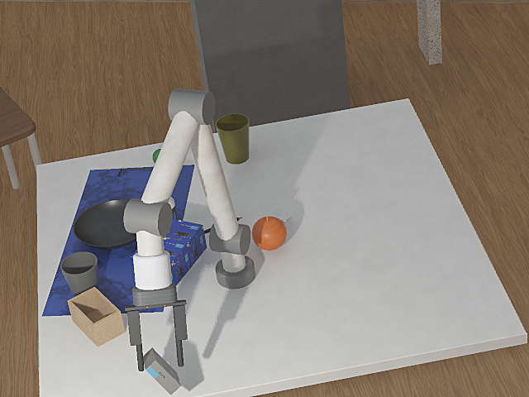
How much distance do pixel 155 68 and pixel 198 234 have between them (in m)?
2.765

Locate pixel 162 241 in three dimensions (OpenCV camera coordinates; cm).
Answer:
(-19.4, 8.1, 238.6)

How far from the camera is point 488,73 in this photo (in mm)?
5136

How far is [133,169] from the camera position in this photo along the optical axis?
316.7 centimetres

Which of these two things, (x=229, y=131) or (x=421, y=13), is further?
(x=421, y=13)

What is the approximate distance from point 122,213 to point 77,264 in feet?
0.842

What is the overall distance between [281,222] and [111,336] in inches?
18.21

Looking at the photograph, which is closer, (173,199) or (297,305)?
(297,305)

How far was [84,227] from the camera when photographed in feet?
9.705

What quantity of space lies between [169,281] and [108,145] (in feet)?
8.808

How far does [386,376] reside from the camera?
3.766m

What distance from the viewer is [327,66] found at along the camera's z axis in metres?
4.723

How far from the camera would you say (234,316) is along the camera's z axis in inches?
104.90

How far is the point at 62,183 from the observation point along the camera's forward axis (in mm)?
3159

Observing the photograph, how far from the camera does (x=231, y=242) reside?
2672 mm

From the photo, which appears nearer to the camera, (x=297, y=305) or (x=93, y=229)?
(x=297, y=305)

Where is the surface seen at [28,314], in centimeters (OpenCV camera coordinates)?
(-79.0, 38.9, 419.7)
